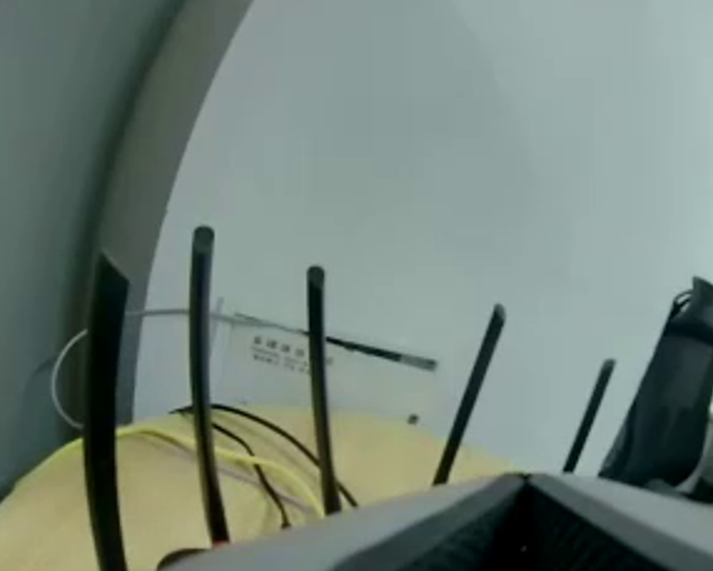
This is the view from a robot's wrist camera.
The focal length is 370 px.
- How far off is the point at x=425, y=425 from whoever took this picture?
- ~20.5 in
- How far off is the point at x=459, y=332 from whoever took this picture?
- ~21.2 in
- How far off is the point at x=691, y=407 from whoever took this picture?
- ~29.7 in
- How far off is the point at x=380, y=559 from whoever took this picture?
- ~2.3 in
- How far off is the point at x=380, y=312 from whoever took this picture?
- ~20.4 in
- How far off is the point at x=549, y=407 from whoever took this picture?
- ~23.5 in
